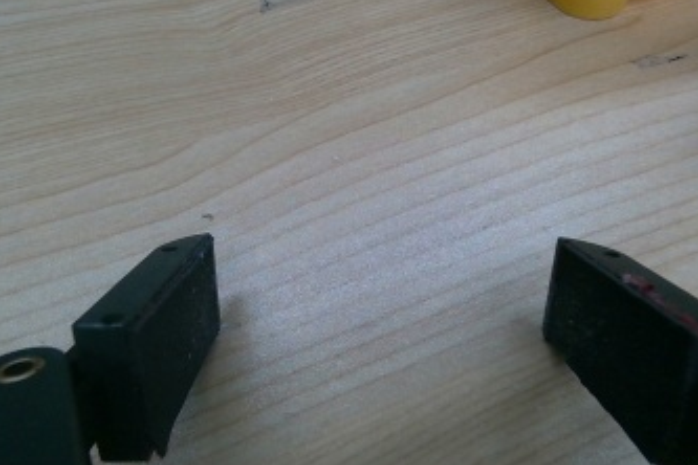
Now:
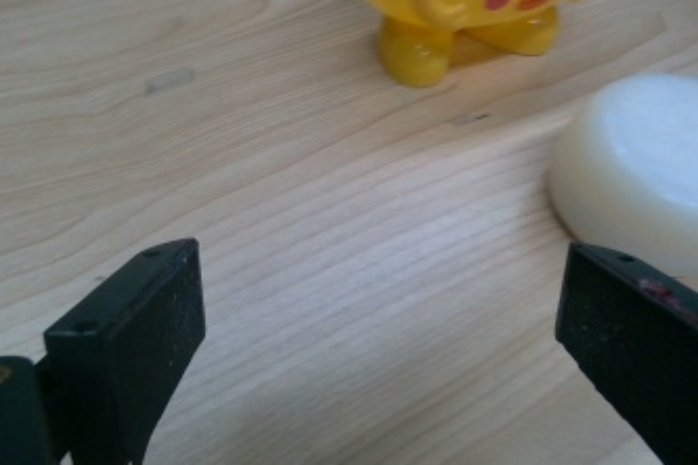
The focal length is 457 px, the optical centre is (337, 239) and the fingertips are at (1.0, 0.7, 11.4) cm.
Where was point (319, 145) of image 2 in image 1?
[469, 80]
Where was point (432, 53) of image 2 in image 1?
out of view
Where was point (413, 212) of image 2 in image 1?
[593, 169]
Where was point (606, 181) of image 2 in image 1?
out of view
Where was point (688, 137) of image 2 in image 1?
out of view
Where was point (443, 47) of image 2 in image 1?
out of view
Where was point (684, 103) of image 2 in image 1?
out of view
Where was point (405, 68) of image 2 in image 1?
out of view
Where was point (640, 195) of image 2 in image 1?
out of view
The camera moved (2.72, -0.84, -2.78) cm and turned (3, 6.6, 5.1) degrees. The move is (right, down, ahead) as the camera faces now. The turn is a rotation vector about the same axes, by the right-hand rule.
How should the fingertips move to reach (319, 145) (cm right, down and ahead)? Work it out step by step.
Match in image 1: (469, 80)
Lens distortion: small
With the camera's turn undone = (469, 80) rotated by (-3, -6.6, -5.1) degrees = (399, 102)
Parallax in x = 399 − 319 = 80 px
Pixels from centre = 399 − 337 = 62 px
Depth = (focal length × move right − pixels from centre × move ahead) / parallax = (457 × 2.72 − 62 × (-2.78)) / 80 = (1243.04 − (-172.36)) / 80 = 1415.4 / 80 = 17.7 cm
Right of the camera = (x − centre x) × depth / focal length = (319 − 337) × 17.7 / 457 = -0.7 cm
Down from the camera = (y − centre y) × depth / focal length = (145 − 239) × 17.7 / 457 = -3.6 cm
Offset = (right, down, depth) − fingertips = (-0.7, -3.6, 17.7) − (1.0, 0.7, 11.4) = (-1.7, -4.3, 6.3) cm
Between the fingers? no
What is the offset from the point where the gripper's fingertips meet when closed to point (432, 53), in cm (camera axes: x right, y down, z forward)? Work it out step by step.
Match in image 1: out of view, so can't triangulate
Depth by eye ≈ 18.6 cm
Right of the camera = (x − centre x) × depth / focal length = (432 − 337) × 18.6 / 457 = 3.9 cm
Down from the camera = (y − centre y) × depth / focal length = (53 − 239) × 18.6 / 457 = -7.6 cm
Offset = (right, down, depth) − fingertips = (3.9, -7.6, 18.6) − (1.0, 0.7, 11.4) = (2.9, -8.3, 7.2) cm
Between the fingers? no
